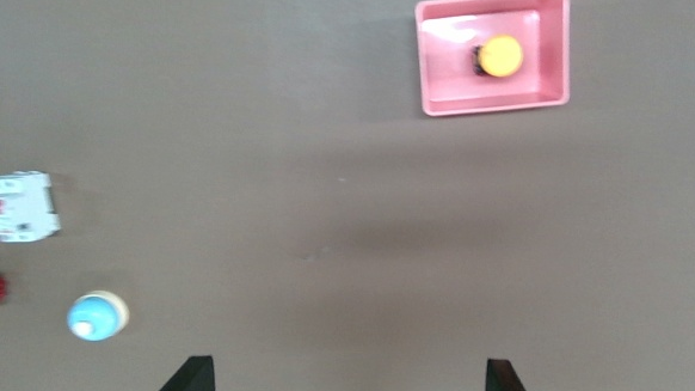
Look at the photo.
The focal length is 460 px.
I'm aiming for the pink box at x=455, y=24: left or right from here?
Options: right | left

right

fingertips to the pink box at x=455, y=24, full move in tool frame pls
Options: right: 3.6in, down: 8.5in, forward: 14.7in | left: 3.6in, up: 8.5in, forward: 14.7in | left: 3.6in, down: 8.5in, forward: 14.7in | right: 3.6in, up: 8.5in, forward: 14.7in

right: 3.6in, up: 8.5in, forward: 14.7in

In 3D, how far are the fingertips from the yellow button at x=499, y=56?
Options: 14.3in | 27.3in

14.3in

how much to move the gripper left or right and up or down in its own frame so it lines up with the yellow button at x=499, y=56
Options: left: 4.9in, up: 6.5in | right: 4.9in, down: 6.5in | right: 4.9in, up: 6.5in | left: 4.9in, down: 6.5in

right: 4.9in, up: 6.5in

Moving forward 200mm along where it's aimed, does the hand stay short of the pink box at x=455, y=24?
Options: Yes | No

Yes

